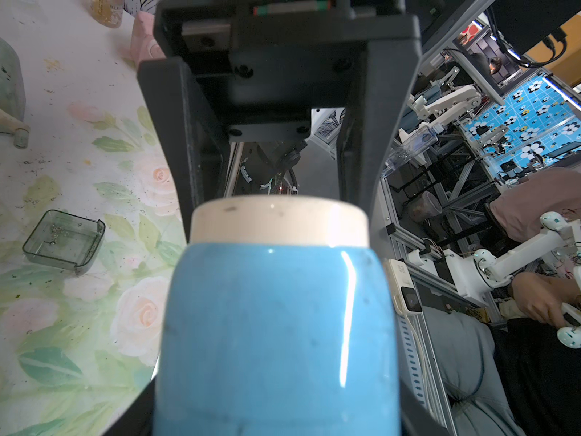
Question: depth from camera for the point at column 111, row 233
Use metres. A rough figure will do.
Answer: approx. 0.31m

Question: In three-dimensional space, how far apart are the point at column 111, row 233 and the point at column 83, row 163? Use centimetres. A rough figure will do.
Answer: approx. 10cm

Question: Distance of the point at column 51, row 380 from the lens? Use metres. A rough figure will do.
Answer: approx. 0.23m

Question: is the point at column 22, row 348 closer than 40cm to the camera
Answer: yes

